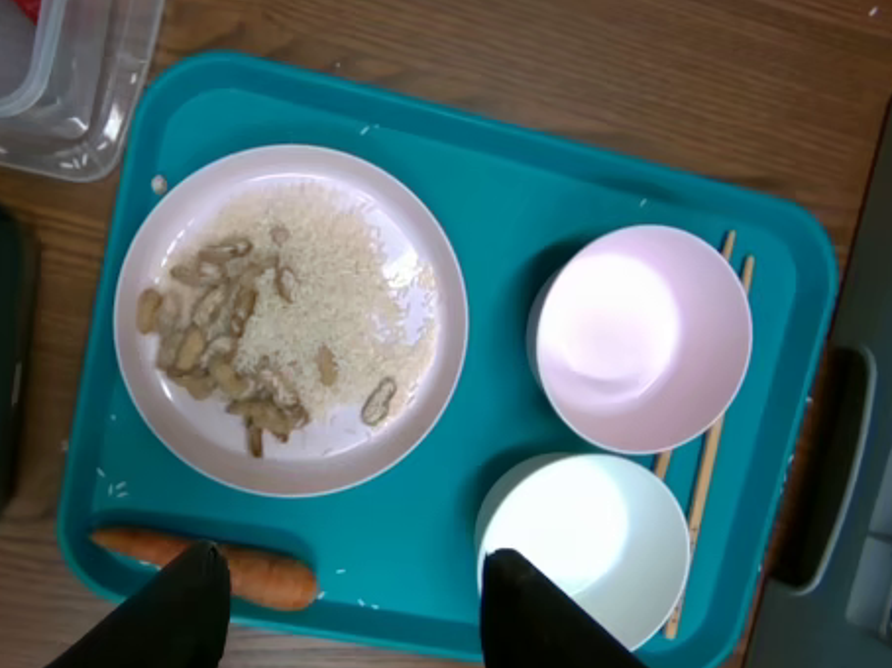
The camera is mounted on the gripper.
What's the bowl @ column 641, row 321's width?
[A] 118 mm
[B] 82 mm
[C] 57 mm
A
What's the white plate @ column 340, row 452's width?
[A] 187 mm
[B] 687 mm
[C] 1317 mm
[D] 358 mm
A
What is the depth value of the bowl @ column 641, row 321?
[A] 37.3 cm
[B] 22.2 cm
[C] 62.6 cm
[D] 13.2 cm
A
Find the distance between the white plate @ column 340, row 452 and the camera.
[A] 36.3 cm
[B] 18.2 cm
A
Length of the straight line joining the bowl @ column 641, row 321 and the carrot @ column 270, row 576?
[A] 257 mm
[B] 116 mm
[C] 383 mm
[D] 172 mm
A
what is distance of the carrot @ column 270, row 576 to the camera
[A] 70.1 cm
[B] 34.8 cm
B
